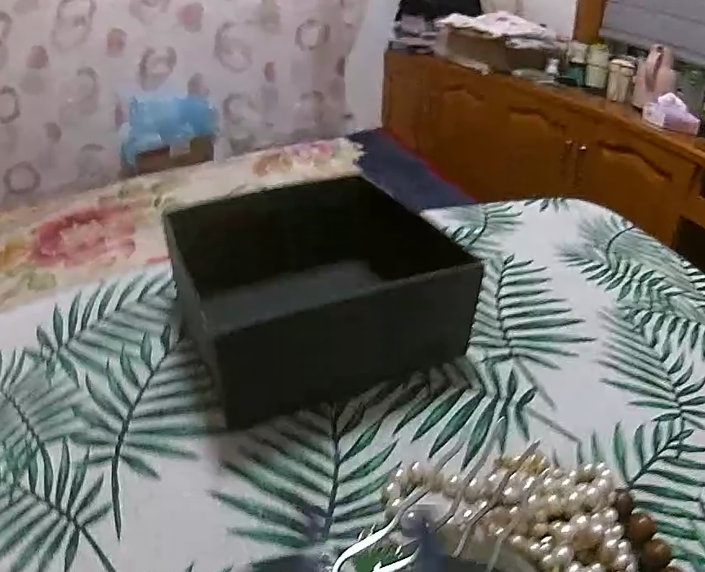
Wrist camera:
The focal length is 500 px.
Straight-line distance, the spot at (488, 497) to the spot at (647, 151) (inches)? Roughly is fine.
53 inches

In terms of distance to the camera, which is greater: the spot at (83, 464) or the spot at (647, 151)?
the spot at (647, 151)

Let me check the distance from the spot at (623, 16) to the spot at (302, 139). Measure in inches. Roughly is fine.
57 inches

Depth of the spot at (302, 139) from the viewer (inches)? Roughly is fine.
86 inches

Give me the range from the camera to the spot at (351, 71). Measure in inches. Roughly is fine.
85 inches

